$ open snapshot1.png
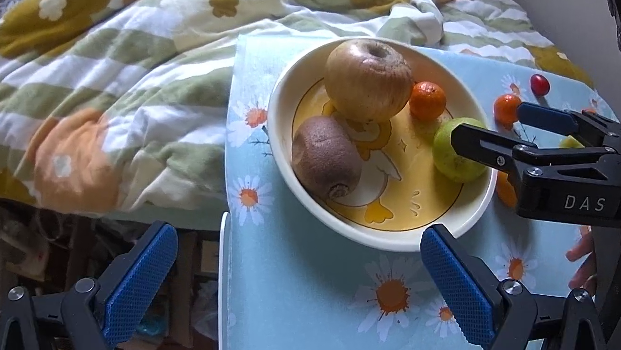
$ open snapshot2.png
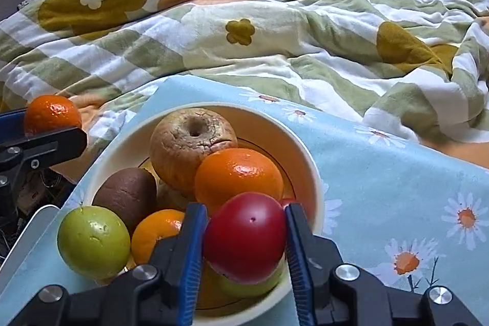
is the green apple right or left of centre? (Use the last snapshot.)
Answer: left
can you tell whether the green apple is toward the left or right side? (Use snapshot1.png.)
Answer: right
